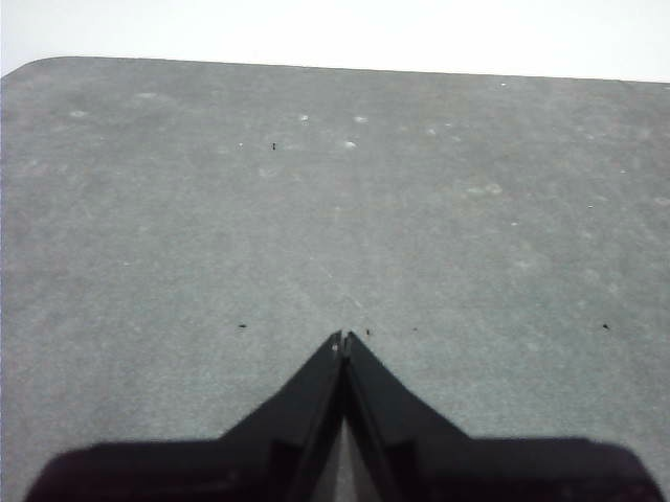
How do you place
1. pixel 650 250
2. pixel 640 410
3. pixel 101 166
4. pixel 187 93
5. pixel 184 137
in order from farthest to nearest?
1. pixel 187 93
2. pixel 184 137
3. pixel 101 166
4. pixel 650 250
5. pixel 640 410

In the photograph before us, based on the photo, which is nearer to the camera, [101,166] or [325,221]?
[325,221]

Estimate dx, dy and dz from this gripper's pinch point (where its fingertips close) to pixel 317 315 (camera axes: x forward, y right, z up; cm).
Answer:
(15.1, -1.5, -1.1)

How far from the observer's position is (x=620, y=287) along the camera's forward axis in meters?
0.325

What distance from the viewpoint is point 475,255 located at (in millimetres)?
343

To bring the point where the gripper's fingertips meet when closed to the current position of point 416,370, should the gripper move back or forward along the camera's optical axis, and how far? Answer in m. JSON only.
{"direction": "forward", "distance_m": 0.122}

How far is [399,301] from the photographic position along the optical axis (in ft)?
0.977

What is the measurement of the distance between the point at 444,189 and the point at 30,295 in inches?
12.52

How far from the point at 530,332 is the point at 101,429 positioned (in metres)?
0.234

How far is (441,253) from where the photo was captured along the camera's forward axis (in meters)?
0.342

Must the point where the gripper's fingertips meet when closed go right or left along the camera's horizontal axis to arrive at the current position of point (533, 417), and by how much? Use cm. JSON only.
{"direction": "right", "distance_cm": 9.4}

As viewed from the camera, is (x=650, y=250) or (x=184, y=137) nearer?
(x=650, y=250)

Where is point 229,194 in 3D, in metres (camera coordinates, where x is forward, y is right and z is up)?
(0.391, -0.093, 0.048)

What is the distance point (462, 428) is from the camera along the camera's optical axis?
0.229m

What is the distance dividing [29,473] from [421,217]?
0.959 feet

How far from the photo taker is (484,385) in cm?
25.0

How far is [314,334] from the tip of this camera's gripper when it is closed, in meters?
0.141

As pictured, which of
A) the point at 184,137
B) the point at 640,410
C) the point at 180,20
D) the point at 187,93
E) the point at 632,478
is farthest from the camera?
the point at 180,20

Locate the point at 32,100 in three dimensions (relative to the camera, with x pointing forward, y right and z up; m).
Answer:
(0.524, -0.341, 0.167)

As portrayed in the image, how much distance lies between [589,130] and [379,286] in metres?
0.399

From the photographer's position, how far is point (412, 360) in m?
0.260

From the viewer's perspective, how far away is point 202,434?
218 mm

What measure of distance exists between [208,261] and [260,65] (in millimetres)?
458

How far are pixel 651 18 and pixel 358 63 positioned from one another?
1.400ft

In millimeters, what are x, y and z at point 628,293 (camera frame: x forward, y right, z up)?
(320, 191, -28)

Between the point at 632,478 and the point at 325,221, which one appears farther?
the point at 325,221

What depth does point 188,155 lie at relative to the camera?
1.455ft
